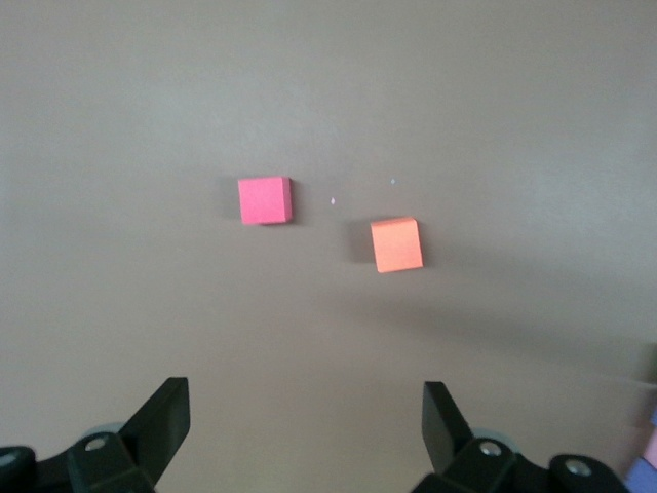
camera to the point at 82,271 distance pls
61.5 centimeters

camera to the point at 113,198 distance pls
59.5 centimeters

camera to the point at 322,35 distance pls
54.5 centimeters

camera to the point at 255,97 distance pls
56.2 centimeters

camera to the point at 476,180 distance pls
56.7 centimeters

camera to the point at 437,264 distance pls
58.8 centimeters

